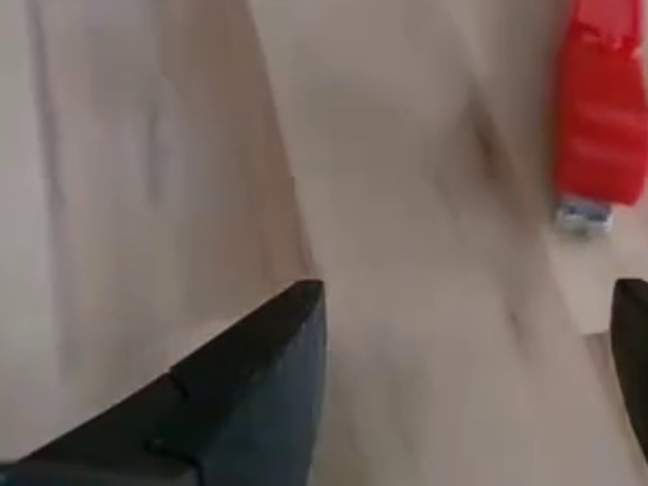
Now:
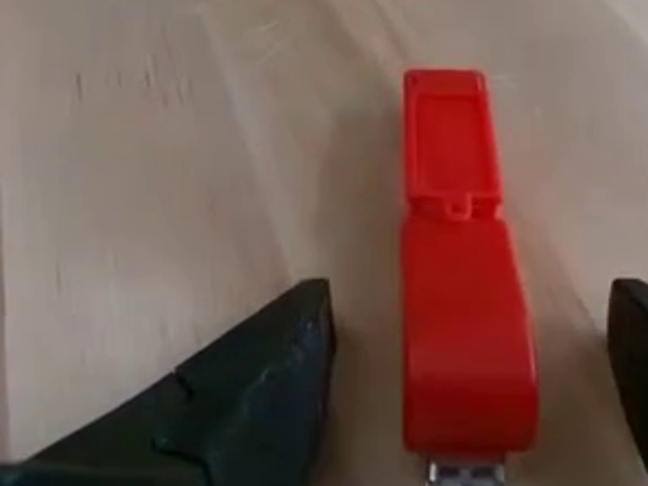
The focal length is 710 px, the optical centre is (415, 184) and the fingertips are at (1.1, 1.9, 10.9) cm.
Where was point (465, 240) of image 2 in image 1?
[610, 67]
